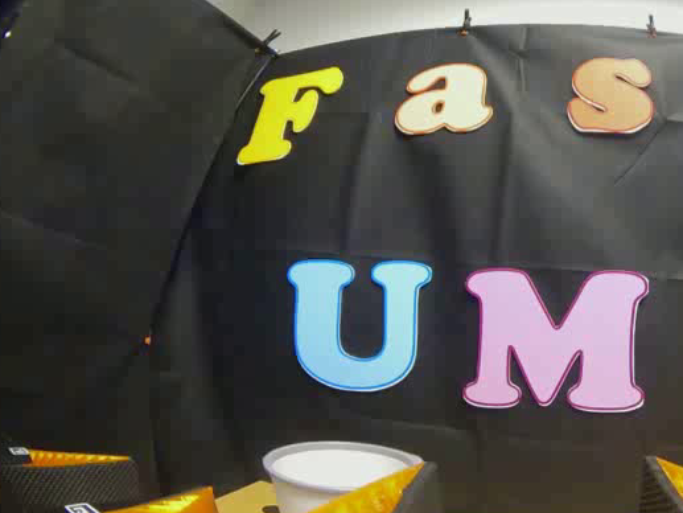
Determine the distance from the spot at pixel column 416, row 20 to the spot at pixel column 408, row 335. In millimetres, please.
943 mm
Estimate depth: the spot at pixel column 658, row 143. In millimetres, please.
I'd say 671 mm.
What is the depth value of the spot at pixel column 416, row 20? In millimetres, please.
Depth: 1017 mm.
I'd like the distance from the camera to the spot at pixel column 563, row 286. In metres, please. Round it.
0.71 m from the camera.
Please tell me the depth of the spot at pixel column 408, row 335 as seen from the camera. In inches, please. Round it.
33 in or so.
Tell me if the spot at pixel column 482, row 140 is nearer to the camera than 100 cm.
yes
